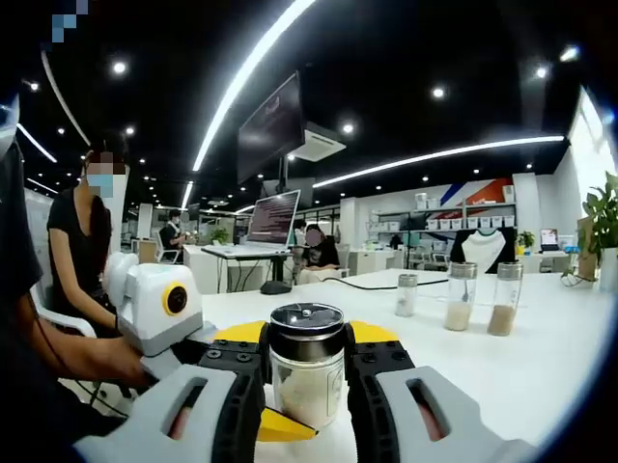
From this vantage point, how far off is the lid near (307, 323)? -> 9.6 cm
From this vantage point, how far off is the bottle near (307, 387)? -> 8.6 cm
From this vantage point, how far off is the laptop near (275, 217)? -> 85.5 cm
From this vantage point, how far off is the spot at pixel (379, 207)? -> 561.1 cm
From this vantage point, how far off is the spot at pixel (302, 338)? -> 9.0 cm
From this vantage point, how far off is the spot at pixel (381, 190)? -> 560.6 cm
